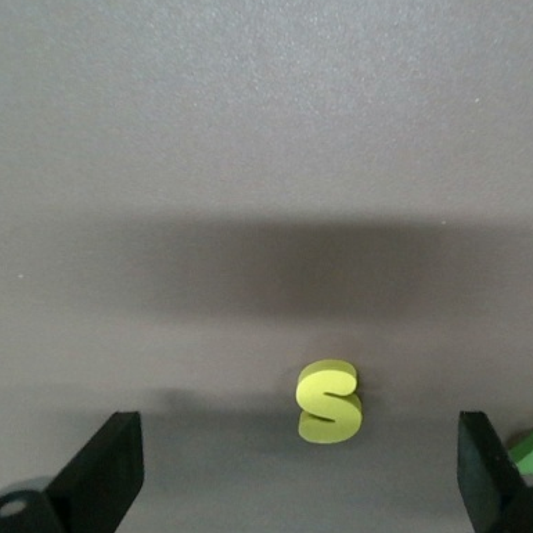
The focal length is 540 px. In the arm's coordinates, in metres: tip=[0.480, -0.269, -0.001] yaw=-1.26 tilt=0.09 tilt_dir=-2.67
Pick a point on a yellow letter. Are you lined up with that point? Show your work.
Yellow letter: at (326, 384)
Where the gripper would land: (301, 421)
Error right in the image ≈ 0.008 m
Error up in the image ≈ 0.011 m
Image right, in the arm's axes = (cos(yaw), sin(yaw)) = (cos(-1.26), sin(-1.26)) = (0.306, -0.952)
Image up, in the arm's axes = (-sin(yaw), cos(yaw)) = (0.952, 0.306)
Move = error right × image right + error up × image up = 0.008 × (0.306, -0.952) + 0.011 × (0.952, 0.306) = (0.013, -0.004) m
Goal = tip + move = (0.480, -0.269) + (0.013, -0.004) = (0.493, -0.273) m
Distance to move = √(0.013² + (-0.004)²) = 0.014 m
Lined up (within 0.02 m)? 0.014 < 0.02, so yes
